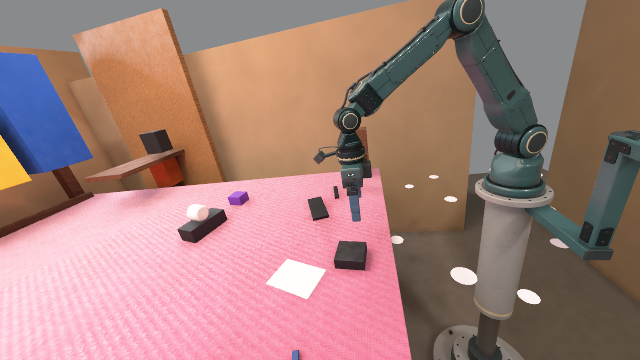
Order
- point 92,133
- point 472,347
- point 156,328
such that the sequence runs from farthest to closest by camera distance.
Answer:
1. point 92,133
2. point 472,347
3. point 156,328

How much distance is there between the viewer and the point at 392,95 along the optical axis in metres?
1.577

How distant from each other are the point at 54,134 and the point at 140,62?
2.269 feet

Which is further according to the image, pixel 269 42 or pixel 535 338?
pixel 269 42

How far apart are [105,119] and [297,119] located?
1.763m

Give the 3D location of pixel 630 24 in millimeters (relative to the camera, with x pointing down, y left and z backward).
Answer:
(-746, -1490, -1106)

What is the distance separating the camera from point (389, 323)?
0.521 m

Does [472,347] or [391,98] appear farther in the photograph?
[391,98]

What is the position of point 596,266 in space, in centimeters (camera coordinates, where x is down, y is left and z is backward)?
(52.0, -166.2, -138.5)

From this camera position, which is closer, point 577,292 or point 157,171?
point 577,292

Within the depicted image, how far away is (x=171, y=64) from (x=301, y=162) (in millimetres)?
1113

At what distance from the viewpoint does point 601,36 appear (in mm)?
1244

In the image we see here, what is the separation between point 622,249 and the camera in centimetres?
122.9

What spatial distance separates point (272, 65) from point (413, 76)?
96.5cm

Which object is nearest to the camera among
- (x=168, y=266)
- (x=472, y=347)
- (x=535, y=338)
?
(x=168, y=266)

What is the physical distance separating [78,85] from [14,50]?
0.358 m

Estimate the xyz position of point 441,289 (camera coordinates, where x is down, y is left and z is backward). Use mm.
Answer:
(680, -755, -1432)

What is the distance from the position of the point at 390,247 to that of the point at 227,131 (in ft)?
5.369

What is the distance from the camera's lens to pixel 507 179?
2.065ft

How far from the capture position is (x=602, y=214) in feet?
1.409

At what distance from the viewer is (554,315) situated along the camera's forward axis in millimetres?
1189

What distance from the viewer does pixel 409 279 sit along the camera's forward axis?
153.9 cm

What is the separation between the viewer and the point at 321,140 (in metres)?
1.790
